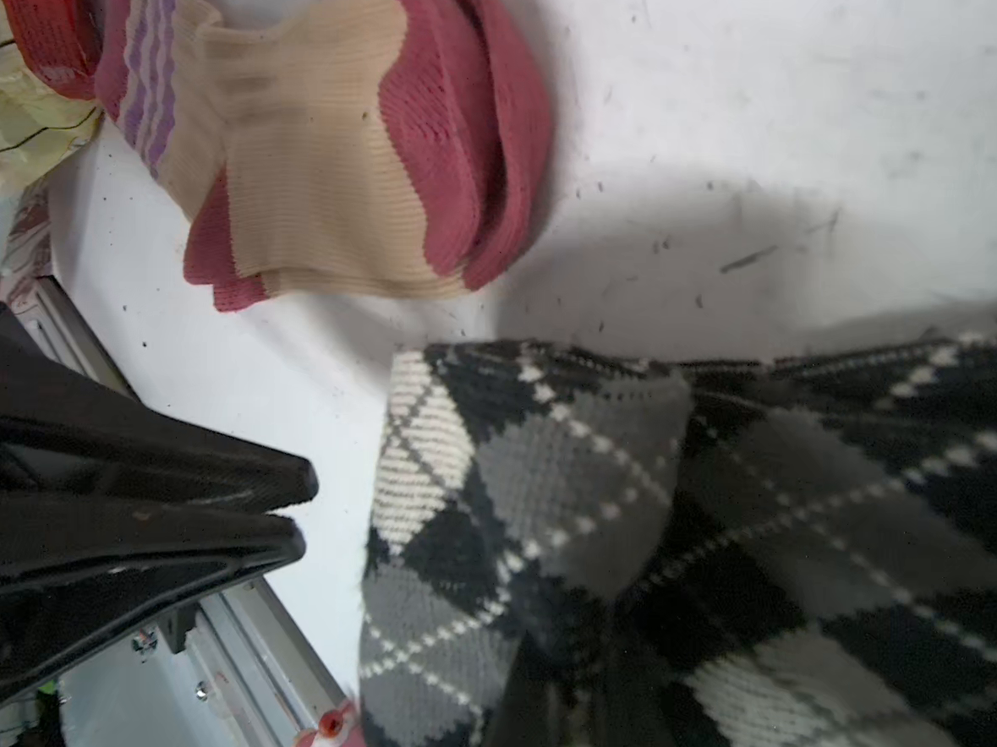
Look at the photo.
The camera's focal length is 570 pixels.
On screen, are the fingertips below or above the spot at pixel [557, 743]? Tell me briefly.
The fingertips appear above the spot at pixel [557, 743] in the shot.

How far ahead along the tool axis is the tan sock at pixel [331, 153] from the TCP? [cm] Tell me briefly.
Still 11.4 centimeters.

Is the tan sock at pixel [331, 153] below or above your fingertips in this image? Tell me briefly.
The tan sock at pixel [331, 153] appears above the fingertips in the image.

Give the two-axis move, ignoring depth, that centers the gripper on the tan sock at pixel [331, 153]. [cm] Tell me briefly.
About 7.3 centimeters to the left and 4.7 centimeters up.

